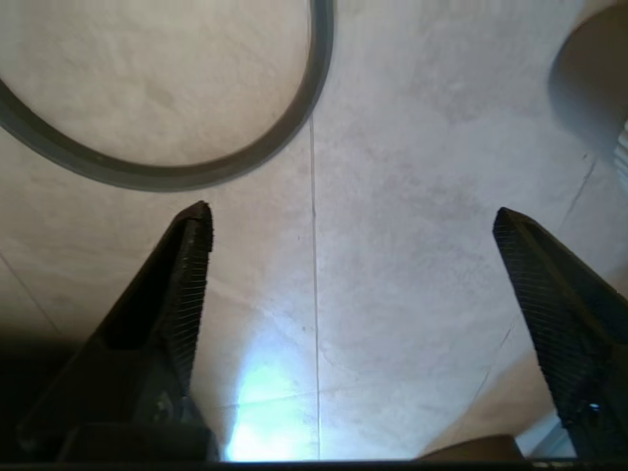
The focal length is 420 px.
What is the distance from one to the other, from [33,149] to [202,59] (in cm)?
15.1

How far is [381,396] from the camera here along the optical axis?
0.718 metres

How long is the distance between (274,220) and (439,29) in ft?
0.748

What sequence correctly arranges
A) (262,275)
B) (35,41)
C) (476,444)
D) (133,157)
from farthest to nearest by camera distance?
(476,444)
(262,275)
(133,157)
(35,41)

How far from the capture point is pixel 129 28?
0.959 ft

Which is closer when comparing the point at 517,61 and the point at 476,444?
the point at 517,61

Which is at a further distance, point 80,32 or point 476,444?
point 476,444

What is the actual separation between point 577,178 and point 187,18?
1.362ft

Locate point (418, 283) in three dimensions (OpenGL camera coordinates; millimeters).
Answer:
(133, -61, -529)

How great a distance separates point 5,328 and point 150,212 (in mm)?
246

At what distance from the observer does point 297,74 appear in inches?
13.06

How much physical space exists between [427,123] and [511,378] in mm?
577

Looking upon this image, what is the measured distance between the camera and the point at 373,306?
1.794ft

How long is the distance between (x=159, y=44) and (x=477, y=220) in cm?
36.1

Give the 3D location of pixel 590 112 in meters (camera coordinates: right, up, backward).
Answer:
(0.212, 0.094, -0.313)

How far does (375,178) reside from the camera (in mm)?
412

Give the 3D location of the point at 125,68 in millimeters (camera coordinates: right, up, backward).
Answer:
(-138, 123, -310)

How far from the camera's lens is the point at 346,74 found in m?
0.337

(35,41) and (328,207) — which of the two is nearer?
(35,41)

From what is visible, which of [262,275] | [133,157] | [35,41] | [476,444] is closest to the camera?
[35,41]

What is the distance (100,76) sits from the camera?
31.1 centimetres

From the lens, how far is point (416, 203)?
440 millimetres

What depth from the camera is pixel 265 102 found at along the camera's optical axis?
344 mm
